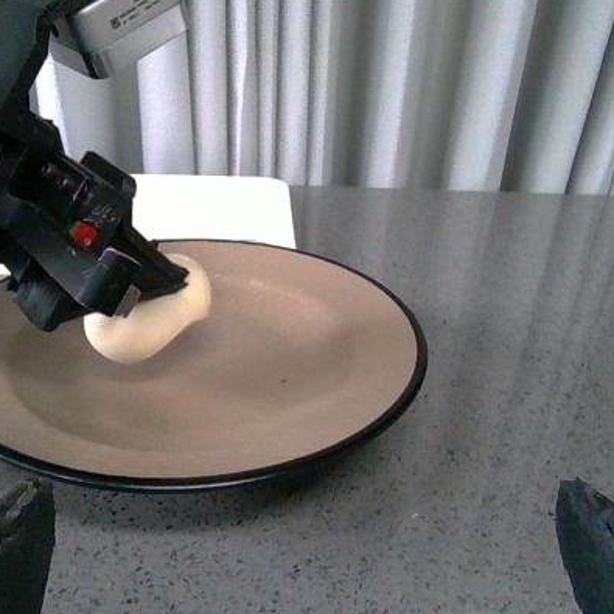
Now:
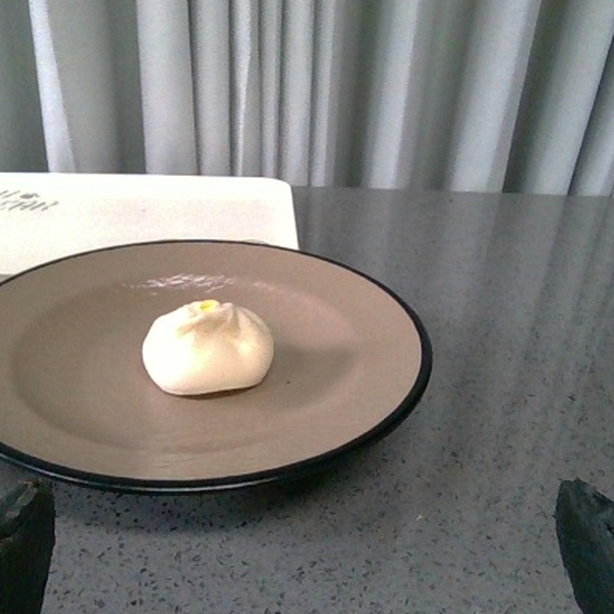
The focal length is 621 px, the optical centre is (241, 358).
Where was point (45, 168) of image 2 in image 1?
hidden
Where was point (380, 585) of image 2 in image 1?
[375, 582]
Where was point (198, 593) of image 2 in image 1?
[193, 591]
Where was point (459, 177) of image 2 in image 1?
[457, 176]
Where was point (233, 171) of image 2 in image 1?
[231, 171]
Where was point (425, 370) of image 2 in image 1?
[420, 368]
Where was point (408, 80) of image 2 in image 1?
[405, 78]
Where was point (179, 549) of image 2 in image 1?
[175, 547]
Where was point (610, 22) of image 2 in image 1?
[606, 20]
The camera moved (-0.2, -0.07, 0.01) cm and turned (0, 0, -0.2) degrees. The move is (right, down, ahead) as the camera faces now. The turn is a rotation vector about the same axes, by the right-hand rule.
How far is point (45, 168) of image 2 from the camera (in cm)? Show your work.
Match in image 1: hidden, so can't triangulate
Depth by eye: about 74.4 cm
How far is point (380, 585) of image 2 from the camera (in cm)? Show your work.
Match in image 1: (375, 582)
Lens distortion: small
Without the rotation = (375, 582) rotated by (0, 0, 0.2) degrees = (374, 582)
Parallax in x = 374 - 380 = -6 px, too small to triangulate
Depth by eye: about 22.3 cm
